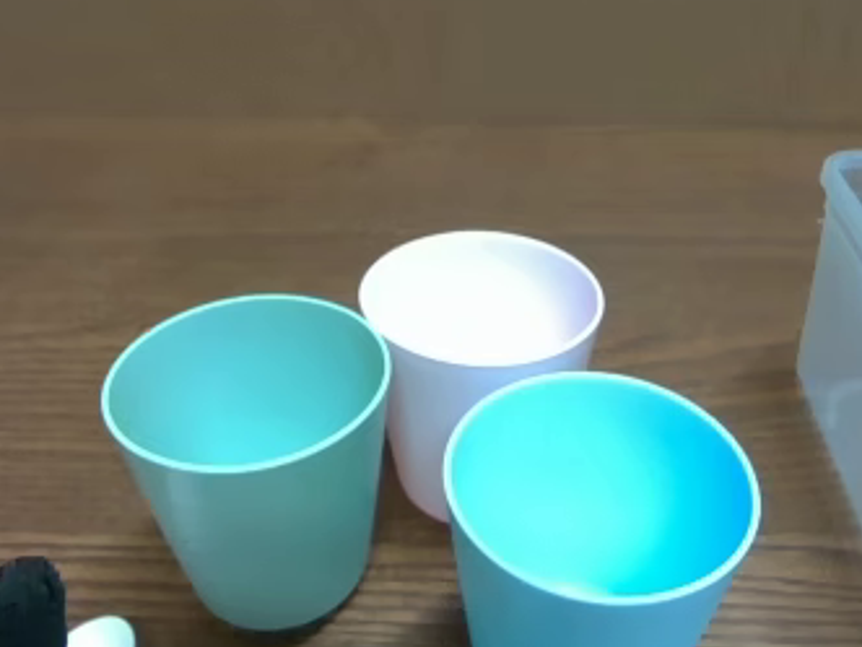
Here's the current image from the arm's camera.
<question>For the white spoon located at (x=105, y=637) to reach the teal cup located at (x=242, y=391), which vertical direction in the image does it need to move?</question>
<answer>up</answer>
<question>To line the gripper up with the white spoon located at (x=105, y=637) along the image's horizontal axis, should it move left or right?</question>
<answer>left</answer>
<question>With the wrist camera held in place, toward which side should the teal cup located at (x=242, y=391) be moved to centre it horizontally in the image?</question>
<answer>right</answer>
